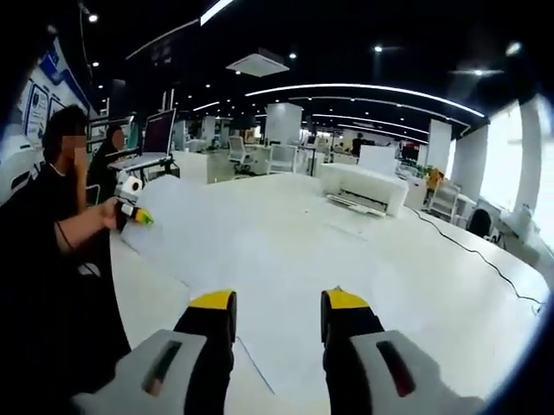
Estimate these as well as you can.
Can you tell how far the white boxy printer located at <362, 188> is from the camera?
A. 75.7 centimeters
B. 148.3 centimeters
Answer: A
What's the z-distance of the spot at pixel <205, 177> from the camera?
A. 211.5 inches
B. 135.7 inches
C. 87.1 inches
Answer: C
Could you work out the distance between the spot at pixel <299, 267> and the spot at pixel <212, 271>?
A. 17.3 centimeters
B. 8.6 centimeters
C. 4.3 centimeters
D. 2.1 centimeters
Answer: A
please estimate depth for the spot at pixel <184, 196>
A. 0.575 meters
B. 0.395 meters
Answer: B
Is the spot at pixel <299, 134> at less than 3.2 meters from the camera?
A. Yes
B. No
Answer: B
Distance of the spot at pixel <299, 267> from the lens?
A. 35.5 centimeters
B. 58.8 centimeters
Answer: A
